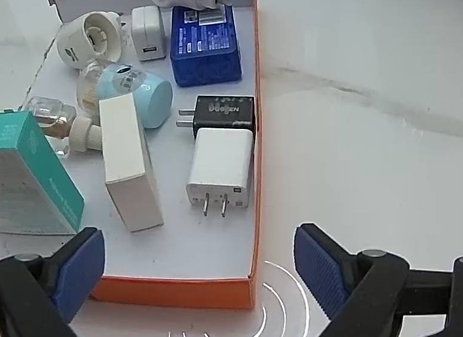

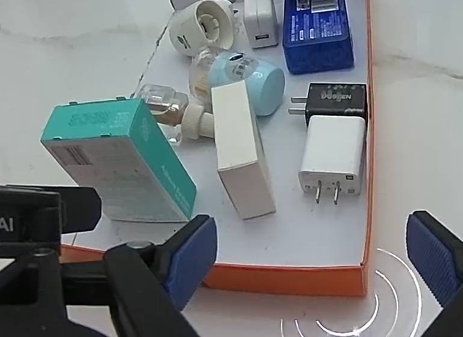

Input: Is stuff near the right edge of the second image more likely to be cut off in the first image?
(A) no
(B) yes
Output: A
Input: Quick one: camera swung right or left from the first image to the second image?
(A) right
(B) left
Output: B
